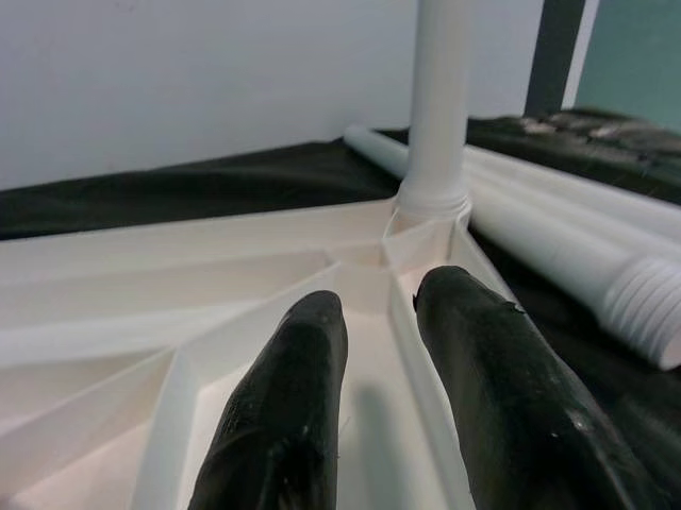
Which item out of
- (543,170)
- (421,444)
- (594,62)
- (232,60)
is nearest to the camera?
(421,444)

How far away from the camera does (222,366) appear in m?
0.21

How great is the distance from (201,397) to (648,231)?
0.882 ft

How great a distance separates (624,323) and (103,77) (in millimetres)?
514

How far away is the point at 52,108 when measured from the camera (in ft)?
1.49

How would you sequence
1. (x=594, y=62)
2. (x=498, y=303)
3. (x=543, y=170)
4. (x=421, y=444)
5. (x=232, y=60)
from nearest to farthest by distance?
(x=498, y=303) < (x=421, y=444) < (x=543, y=170) < (x=232, y=60) < (x=594, y=62)

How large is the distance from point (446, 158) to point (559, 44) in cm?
57.4

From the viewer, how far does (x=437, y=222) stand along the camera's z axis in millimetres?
277

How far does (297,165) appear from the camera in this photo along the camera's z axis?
49.5 centimetres

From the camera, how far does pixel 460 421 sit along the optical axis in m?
0.07

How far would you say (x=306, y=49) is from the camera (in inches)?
20.21

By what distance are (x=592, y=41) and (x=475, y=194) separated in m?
0.59

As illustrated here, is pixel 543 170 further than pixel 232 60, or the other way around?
pixel 232 60

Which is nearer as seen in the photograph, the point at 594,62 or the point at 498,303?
the point at 498,303

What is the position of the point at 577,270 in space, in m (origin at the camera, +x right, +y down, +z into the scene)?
(0.127, 0.009, 0.235)

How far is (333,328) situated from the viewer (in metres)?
0.08

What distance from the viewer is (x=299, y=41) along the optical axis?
0.51m

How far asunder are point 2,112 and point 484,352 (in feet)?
1.81

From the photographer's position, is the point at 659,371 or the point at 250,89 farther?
the point at 250,89

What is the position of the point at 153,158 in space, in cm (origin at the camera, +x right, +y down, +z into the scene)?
(-22.3, -11.3, 50.6)

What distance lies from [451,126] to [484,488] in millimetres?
228

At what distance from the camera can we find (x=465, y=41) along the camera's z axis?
0.763 ft

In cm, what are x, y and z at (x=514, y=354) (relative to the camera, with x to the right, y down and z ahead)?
(2.5, 1.5, 6.4)
